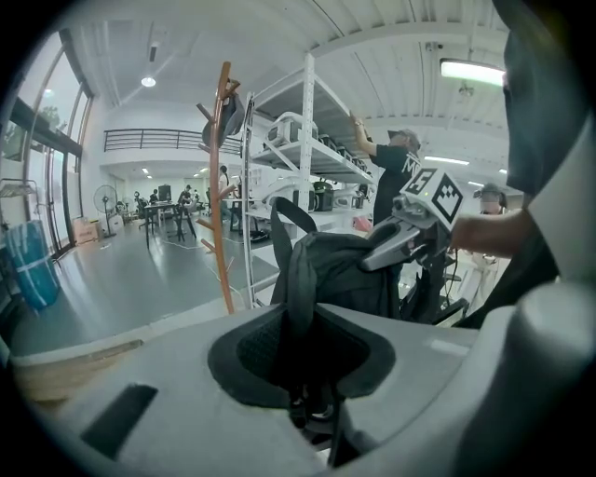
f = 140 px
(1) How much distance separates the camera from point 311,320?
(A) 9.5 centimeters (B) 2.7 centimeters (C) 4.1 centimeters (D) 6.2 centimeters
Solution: (A) 9.5 centimeters
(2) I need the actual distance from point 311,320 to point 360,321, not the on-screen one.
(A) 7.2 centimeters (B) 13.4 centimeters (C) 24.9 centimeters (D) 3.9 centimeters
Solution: (D) 3.9 centimeters
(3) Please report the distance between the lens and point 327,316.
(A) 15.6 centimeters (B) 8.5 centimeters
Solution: (B) 8.5 centimeters
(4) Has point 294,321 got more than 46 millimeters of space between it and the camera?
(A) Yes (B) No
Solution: (A) Yes
